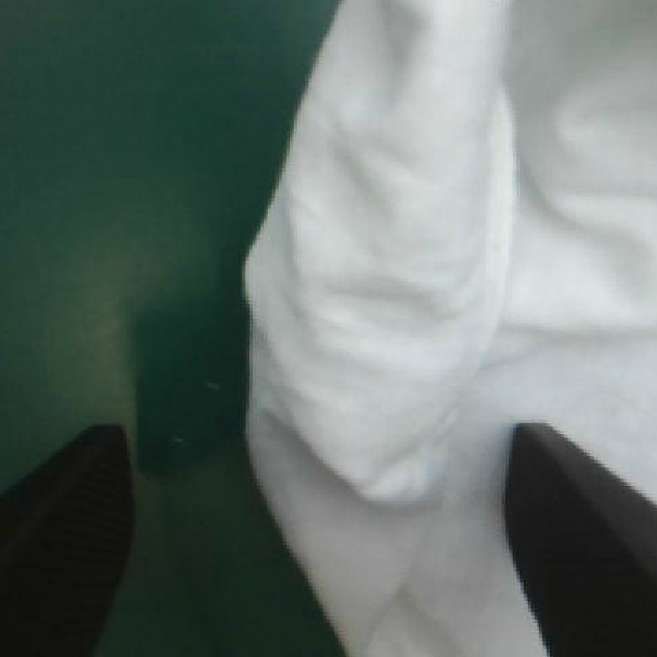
Question: Work out how far the T-shirt at (393, 330) is from the camera's viewpoint. Report lengths in centimetres.
Answer: Around 8.5 centimeters.

Question: sideways offset the T-shirt at (393, 330) vs gripper
Report lengths in centimetres.
Answer: Right 0.8 centimeters.

Question: Up or down in the image to point at the T-shirt at (393, 330)?
Answer: Up.

